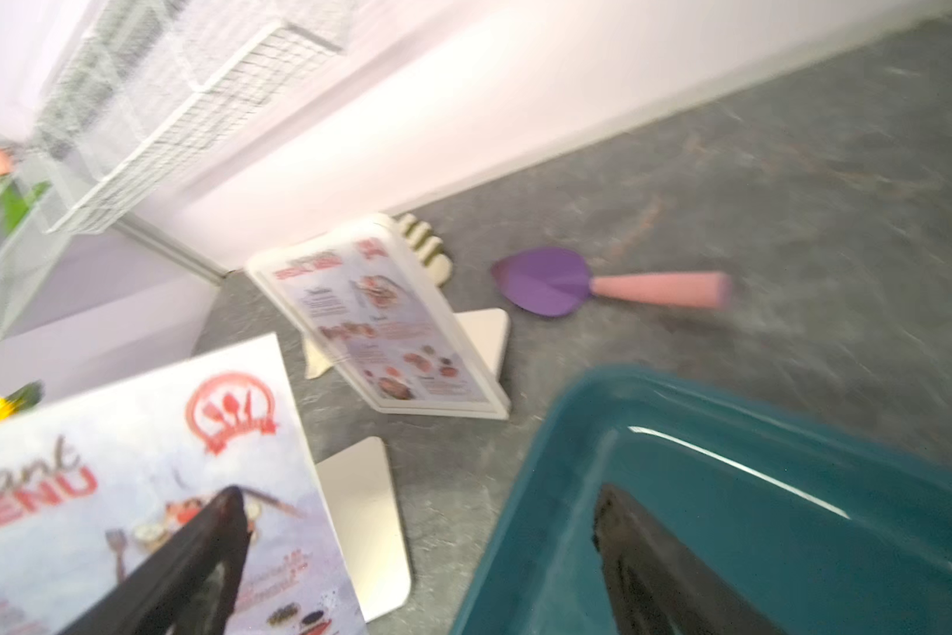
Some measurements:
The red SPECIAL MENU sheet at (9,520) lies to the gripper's left.
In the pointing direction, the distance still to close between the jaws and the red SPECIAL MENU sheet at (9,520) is 0.019 m.
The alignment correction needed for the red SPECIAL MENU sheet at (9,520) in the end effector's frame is 0.135 m to the left and 0.033 m down.
